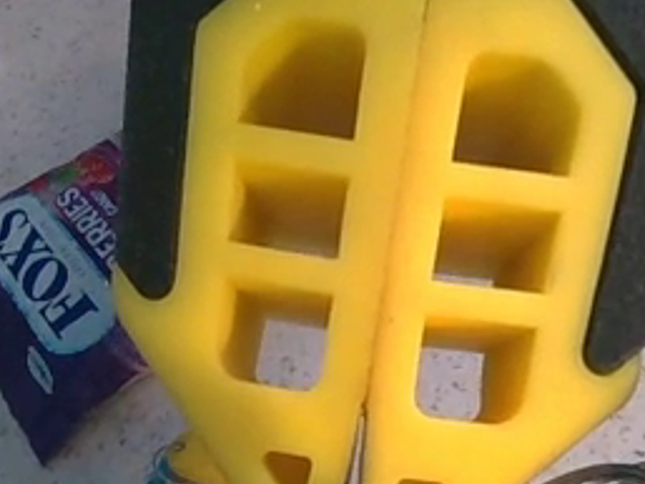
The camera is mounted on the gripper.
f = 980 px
How far from the camera would you say the keys at (184, 467) is?

Approximately 0.350 m.

Which of the surface at (1, 254) and the surface at (99, 480) is at the front, depth-wise?

The surface at (99, 480).

In this photo, does the purple packet at (58, 312) lie less than 0.9 m from the point the shot was taken from?

Yes.

Where along the depth axis is the surface at (601, 84), counting from the camera?

Approximately 0.084 m.

Based on this photo, what's the distance between the keys at (184, 467) and the purple packet at (58, 312)?

Approximately 0.085 m.

Distance between the surface at (252, 445) and the surface at (217, 430) please

Approximately 0.004 m.

